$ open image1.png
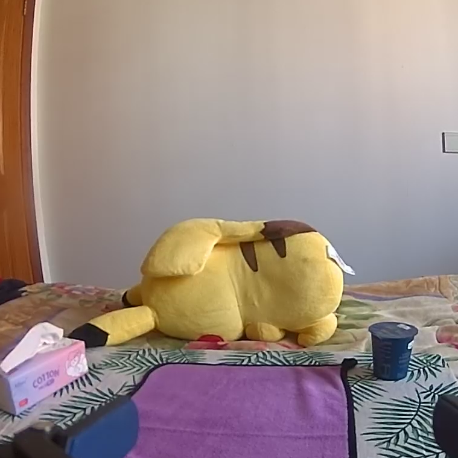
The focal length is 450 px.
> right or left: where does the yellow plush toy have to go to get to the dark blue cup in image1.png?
right
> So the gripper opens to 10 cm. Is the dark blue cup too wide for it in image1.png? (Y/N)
N
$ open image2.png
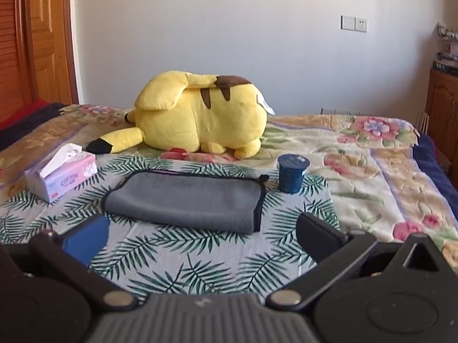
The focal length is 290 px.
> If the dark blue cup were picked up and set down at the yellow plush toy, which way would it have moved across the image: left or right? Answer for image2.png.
left
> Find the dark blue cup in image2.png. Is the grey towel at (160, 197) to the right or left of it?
left
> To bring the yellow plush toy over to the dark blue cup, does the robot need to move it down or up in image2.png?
down
